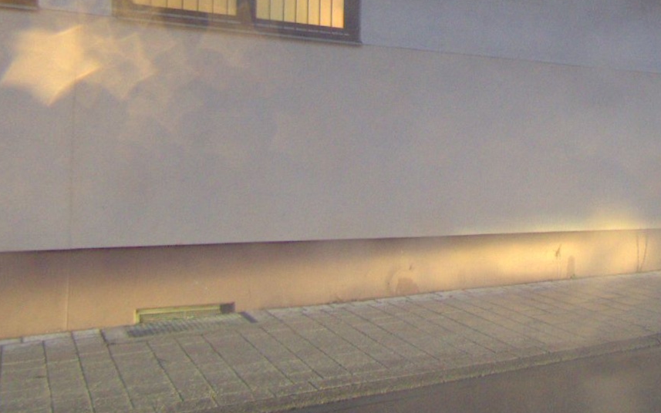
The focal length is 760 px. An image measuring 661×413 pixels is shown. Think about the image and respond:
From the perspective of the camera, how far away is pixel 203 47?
694 cm

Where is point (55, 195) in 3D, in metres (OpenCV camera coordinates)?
(-2.13, -0.10, 6.63)

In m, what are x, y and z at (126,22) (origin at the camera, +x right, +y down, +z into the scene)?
(-1.66, -1.49, 6.72)

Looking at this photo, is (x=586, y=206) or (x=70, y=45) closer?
(x=70, y=45)

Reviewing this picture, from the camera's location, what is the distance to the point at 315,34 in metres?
7.30

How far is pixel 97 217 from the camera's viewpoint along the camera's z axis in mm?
6736

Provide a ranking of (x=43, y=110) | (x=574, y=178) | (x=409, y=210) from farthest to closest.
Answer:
1. (x=574, y=178)
2. (x=409, y=210)
3. (x=43, y=110)

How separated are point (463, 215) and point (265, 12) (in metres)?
2.81

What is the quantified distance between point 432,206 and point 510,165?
41.6 inches

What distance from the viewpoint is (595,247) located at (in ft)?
28.3

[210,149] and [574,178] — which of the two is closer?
[210,149]

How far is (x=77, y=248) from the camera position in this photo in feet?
22.1

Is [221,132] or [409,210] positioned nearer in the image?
[221,132]

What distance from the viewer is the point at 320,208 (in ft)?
24.3

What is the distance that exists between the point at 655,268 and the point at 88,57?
6480 millimetres

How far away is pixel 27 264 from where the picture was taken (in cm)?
660

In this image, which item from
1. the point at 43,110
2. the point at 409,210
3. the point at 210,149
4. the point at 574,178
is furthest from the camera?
the point at 574,178

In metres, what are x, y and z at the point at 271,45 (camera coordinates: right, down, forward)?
(-0.53, -1.43, 7.16)

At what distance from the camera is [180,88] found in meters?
6.90

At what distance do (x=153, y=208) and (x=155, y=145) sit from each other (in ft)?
1.71

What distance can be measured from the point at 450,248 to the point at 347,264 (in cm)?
115

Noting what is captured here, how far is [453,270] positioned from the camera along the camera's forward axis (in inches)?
314

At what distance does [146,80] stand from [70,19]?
72 cm
